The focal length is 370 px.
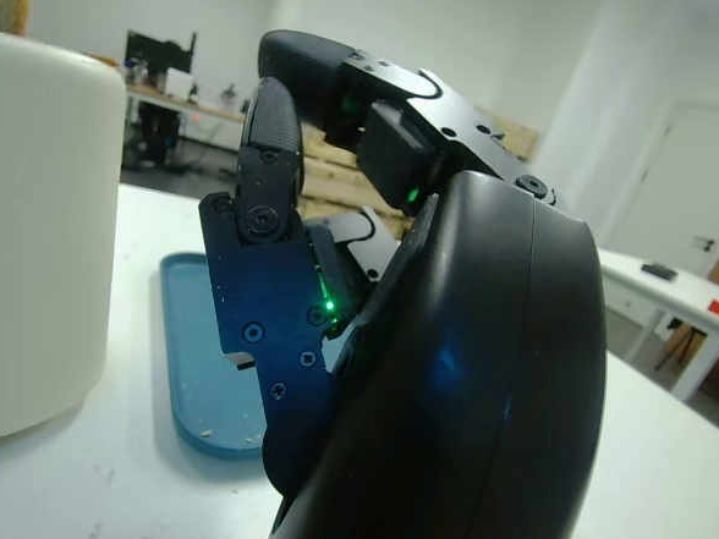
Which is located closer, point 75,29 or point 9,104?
point 9,104

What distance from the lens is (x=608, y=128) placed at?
3205 mm

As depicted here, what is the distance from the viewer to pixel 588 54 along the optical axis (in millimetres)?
2938

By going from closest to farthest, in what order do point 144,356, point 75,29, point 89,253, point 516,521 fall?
1. point 516,521
2. point 89,253
3. point 144,356
4. point 75,29

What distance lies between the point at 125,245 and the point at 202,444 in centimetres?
27.6

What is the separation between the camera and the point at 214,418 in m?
0.218

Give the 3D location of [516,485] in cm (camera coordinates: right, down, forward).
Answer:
(2.2, 3.1, 5.4)

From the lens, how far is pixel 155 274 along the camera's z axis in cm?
35.0

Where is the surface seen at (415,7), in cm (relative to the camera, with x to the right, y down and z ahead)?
(47.7, -224.4, 310.0)

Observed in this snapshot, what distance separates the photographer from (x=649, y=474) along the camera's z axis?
0.312 m

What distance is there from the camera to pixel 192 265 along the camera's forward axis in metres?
0.375

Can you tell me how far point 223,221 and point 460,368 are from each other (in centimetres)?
5.5

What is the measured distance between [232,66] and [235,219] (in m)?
3.592

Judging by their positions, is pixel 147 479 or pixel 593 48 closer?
pixel 147 479

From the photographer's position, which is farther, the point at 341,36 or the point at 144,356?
the point at 341,36

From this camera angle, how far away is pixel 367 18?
9.980 ft

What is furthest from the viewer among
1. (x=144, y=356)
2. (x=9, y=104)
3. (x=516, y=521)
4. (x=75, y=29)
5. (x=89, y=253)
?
(x=75, y=29)

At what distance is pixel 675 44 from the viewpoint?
3.036 metres

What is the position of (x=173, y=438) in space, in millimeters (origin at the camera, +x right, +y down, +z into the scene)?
(-104, 94, 204)

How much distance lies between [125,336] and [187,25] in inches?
140.50

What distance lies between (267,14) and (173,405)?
143.72 inches

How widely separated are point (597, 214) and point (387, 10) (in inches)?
103.09

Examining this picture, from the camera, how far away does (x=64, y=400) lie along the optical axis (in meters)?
0.180
